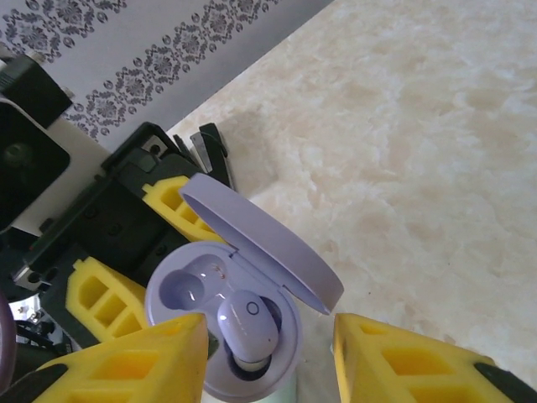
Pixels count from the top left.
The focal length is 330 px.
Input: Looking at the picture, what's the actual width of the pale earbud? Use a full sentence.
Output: The true width of the pale earbud is 0.015 metres.
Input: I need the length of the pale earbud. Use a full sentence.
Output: At its longest, the pale earbud measures roughly 0.023 metres.
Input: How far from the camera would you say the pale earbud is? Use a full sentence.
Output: The pale earbud lies at roughly 0.099 metres from the camera.
